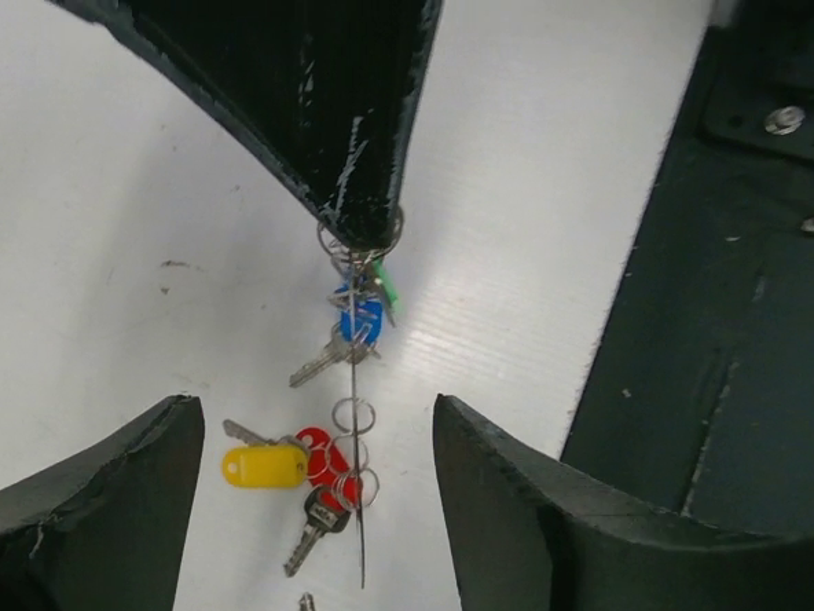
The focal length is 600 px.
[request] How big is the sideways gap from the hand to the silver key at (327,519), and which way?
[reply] 0.4 cm to the right
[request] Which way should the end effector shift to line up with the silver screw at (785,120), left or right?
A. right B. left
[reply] A.
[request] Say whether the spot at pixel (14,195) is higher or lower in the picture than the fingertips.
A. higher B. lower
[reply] A.
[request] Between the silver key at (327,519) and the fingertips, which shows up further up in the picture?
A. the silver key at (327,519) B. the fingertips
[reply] B.
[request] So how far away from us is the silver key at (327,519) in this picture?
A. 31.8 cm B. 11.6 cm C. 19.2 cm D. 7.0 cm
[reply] A.
